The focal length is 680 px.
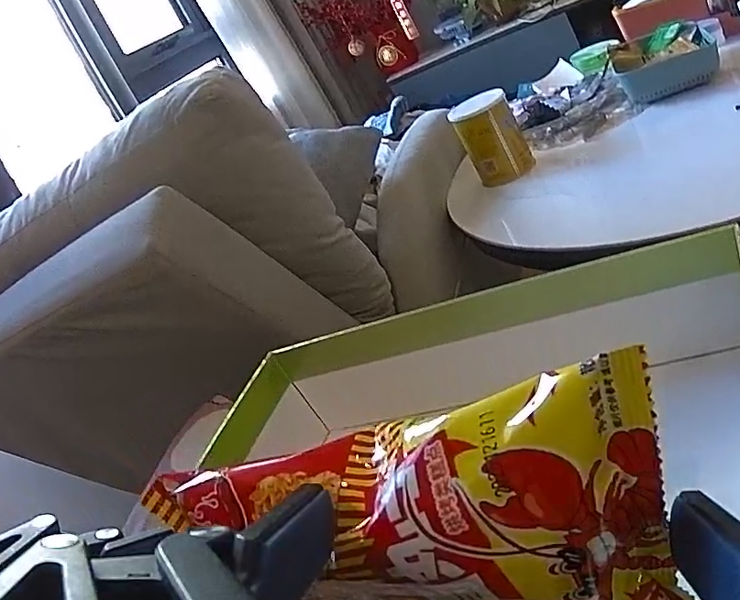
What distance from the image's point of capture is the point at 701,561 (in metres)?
0.096

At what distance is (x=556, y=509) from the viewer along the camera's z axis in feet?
0.382

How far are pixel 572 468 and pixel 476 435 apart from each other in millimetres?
19

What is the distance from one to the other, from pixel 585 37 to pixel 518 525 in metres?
2.222

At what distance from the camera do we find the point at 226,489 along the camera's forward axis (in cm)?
15.5

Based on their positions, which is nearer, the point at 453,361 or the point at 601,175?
the point at 453,361

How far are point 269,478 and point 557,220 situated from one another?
0.628m

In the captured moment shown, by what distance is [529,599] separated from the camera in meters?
0.119

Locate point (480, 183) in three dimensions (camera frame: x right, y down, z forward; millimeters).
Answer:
(152, -164, 936)

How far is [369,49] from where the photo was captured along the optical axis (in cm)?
226.1

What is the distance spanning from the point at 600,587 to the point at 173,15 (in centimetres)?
238.3

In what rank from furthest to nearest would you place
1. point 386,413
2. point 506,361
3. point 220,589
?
point 386,413 → point 506,361 → point 220,589

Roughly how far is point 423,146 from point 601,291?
0.679m

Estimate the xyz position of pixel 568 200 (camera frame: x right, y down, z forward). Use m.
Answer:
(0.223, -0.116, 0.749)

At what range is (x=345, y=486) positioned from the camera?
5.49 inches

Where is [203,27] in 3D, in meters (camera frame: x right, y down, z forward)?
(-0.601, -0.926, 2.169)

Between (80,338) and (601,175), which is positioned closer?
(80,338)

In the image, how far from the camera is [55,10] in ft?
5.451

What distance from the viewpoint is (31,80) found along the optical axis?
1.567 meters

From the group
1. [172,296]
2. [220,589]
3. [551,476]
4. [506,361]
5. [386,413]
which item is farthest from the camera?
[172,296]

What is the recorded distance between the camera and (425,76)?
219.8cm

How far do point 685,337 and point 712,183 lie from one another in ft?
1.297

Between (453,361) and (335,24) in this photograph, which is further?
(335,24)
